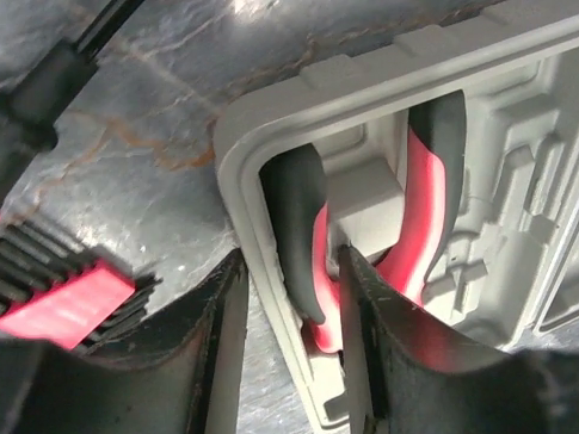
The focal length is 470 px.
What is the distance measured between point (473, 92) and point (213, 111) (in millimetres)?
79

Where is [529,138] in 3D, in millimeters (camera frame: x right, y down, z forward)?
(80, -26, 152)

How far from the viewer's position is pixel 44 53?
0.098 meters

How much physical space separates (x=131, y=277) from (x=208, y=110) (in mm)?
64

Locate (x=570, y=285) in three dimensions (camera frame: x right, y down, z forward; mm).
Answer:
(166, 41, 274)

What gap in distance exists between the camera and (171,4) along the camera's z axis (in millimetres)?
99

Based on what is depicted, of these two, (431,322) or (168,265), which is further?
(168,265)

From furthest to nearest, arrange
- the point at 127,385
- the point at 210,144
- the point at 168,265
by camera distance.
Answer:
the point at 168,265 > the point at 210,144 > the point at 127,385

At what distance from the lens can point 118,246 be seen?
0.142 metres

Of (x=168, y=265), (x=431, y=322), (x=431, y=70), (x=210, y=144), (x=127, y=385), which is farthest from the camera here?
(x=168, y=265)

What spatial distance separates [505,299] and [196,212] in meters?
0.161

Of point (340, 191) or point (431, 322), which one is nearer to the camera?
point (431, 322)

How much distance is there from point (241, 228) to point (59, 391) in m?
0.075

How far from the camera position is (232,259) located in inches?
5.54

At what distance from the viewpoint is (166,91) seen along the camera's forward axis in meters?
0.113

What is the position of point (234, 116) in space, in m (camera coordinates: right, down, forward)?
(-0.013, -0.024, 0.111)

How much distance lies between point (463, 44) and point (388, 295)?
63 mm

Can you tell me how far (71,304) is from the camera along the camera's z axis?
0.142 metres

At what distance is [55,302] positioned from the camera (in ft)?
0.456

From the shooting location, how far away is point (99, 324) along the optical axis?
15.7 centimetres

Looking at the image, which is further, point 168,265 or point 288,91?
point 168,265

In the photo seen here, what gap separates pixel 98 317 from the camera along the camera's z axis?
0.493 ft

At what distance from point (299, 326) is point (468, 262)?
3.17 inches
